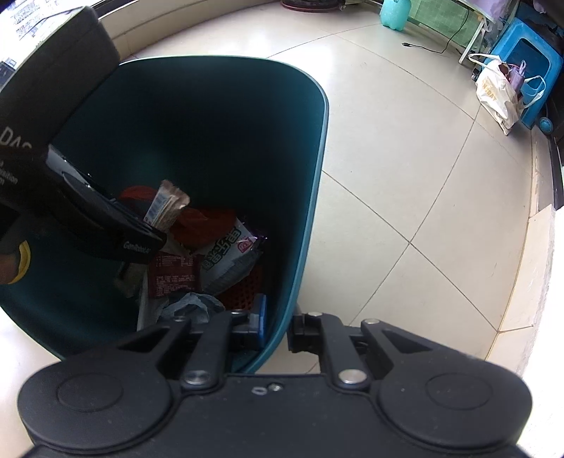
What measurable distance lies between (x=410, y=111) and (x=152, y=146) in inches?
25.93

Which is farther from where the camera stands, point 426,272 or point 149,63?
point 426,272

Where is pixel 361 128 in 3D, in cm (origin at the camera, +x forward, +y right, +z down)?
(54.8, 17.2, -26.5)

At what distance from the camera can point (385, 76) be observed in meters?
0.655

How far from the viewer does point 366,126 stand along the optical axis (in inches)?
21.72

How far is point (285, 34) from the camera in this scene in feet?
2.359

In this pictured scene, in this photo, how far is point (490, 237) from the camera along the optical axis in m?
0.473

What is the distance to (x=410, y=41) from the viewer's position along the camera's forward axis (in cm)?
82.2

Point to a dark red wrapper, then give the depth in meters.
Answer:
[173, 274], 0.280 meters

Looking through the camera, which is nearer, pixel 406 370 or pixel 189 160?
pixel 406 370

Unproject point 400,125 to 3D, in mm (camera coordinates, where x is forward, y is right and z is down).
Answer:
(568, 286, -294)

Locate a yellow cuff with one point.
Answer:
[25,262]

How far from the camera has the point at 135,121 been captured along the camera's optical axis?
0.196 meters

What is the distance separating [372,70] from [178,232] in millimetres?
754

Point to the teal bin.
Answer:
(310, 211)

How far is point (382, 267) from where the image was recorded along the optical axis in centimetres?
43.0

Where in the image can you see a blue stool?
[529, 59]

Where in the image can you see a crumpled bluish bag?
[194, 306]

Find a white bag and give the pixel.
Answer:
[497,95]

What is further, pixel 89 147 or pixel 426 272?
pixel 426 272

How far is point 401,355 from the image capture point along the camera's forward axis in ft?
0.215

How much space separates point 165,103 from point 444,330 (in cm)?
52.7

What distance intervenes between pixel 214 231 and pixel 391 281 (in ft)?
0.986
